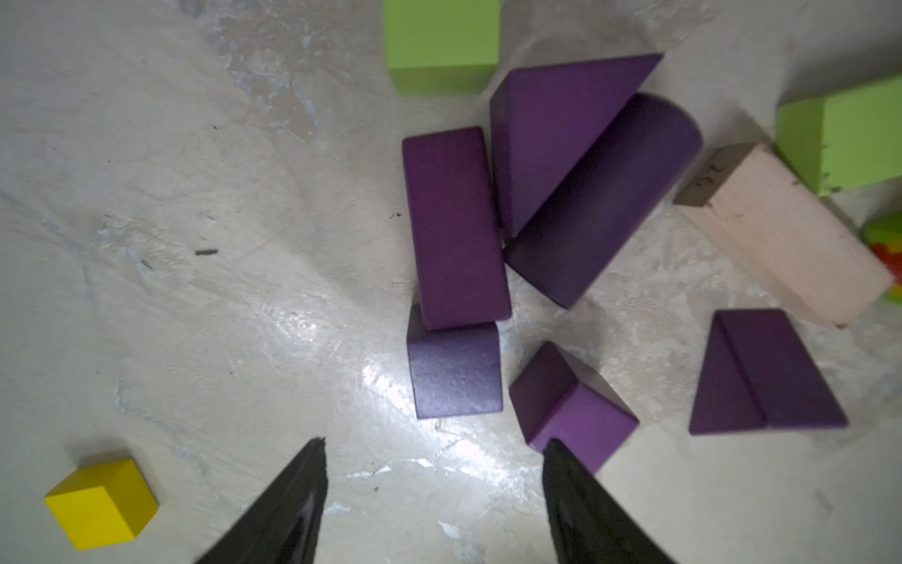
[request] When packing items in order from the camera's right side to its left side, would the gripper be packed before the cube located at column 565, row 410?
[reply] No
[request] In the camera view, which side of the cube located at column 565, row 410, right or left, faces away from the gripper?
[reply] Right
